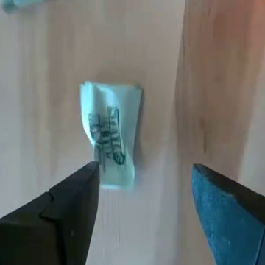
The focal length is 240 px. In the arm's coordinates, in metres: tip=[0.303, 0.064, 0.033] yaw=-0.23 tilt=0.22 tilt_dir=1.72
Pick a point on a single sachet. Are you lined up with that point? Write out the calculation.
Single sachet: pixel (114, 177)
Going straight down, the gripper lands at: (149, 157)
Error right in the picture ≈ -0.020 m
Error up in the picture ≈ -0.011 m
Picture right, in the arm's axes = (cos(yaw), sin(yaw)) = (cos(-0.23), sin(-0.23)) = (0.974, -0.228)
Picture up, in the arm's axes = (-sin(yaw), cos(yaw)) = (0.228, 0.974)
Move = error right × picture right + error up × picture up = -0.020 × (0.974, -0.228) + (-0.011) × (0.228, 0.974) = (-0.022, -0.006) m
Goal = tip + move = (0.303, 0.064) + (-0.022, -0.006) = (0.281, 0.058) m
Distance to move = √((-0.022)² + (-0.006)²) = 0.023 m
Lined up (within 0.02 m)? 0.023 ≥ 0.02, so no
